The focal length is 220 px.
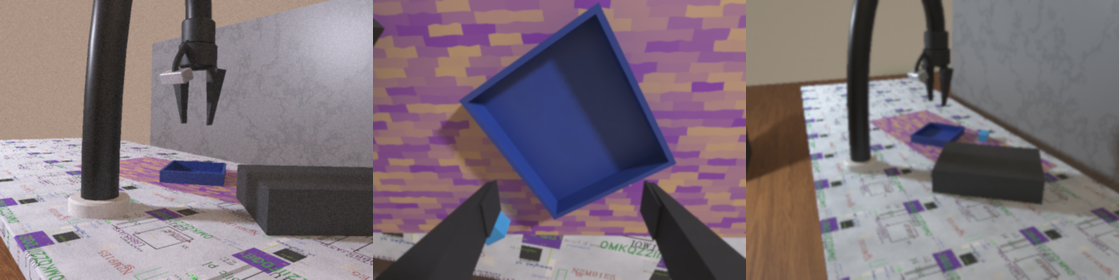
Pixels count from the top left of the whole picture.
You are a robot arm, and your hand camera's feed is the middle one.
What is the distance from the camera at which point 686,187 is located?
241 mm

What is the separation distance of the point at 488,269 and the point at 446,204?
0.120 m

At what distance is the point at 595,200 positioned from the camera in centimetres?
22.1

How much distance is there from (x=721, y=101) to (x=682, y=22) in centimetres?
8.1

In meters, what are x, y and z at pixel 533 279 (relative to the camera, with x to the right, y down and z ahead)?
(-0.037, 0.197, 0.312)

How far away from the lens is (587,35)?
18.3cm

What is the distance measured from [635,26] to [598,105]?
71 mm

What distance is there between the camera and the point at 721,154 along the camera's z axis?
0.224m

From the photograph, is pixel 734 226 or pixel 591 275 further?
pixel 591 275

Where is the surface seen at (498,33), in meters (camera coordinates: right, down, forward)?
(-0.052, -0.091, 0.187)

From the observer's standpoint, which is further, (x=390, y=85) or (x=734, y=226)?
(x=734, y=226)

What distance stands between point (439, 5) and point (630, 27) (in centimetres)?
15.8

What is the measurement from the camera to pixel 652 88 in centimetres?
20.1

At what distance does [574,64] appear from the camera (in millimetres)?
192

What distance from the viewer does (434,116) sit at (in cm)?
21.9

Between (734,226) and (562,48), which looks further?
(734,226)

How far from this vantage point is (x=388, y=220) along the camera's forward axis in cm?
27.7

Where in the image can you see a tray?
(572,118)
